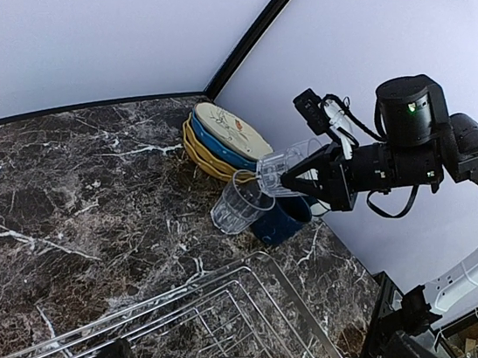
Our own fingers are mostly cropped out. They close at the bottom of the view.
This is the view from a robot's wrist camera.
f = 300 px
Compute the distance from the fingertips to the dark blue mug.
A) 12.3 centimeters
B) 23.4 centimeters
C) 44.9 centimeters
-> C)
State the distance between the gripper fingertips and the dish rack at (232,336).
A) 33.3 centimeters
B) 69.9 centimeters
-> A)
